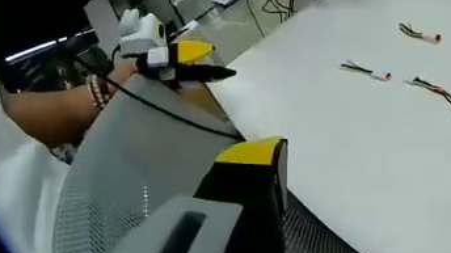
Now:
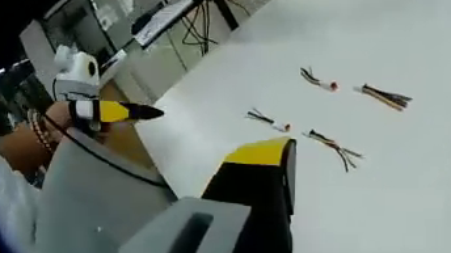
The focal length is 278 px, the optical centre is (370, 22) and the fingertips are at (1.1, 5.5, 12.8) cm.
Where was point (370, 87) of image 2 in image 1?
out of view
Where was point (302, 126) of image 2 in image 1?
[405, 74]
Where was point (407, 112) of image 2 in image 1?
out of view
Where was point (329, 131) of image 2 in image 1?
[435, 79]
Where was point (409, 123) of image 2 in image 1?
out of view
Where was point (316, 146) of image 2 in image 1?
[421, 92]
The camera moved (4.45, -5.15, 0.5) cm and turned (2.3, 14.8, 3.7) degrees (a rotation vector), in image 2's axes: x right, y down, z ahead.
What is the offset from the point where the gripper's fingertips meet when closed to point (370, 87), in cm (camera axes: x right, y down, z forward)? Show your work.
Match in image 1: out of view, so can't triangulate
Estimated depth ≈ 33.5 cm
Right of the camera ≈ 0.0 cm
Down from the camera ≈ 8.1 cm
From the fingertips = (right, down, depth) − fingertips = (0.0, 8.1, 33.5) − (1.1, 5.5, 12.8) = (-1.1, 2.6, 20.7) cm
Would closing now pinch that exact spot? no
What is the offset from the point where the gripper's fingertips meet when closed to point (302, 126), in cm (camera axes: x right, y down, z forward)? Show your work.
Match in image 1: (405, 74)
Lens distortion: too large to triangulate
Estimated depth ≈ 31.7 cm
Right of the camera ≈ -8.5 cm
Down from the camera ≈ 12.8 cm
From the fingertips = (right, down, depth) − fingertips = (-8.5, 12.8, 31.7) − (1.1, 5.5, 12.8) = (-9.6, 7.3, 18.9) cm
Would closing now pinch that exact spot? no
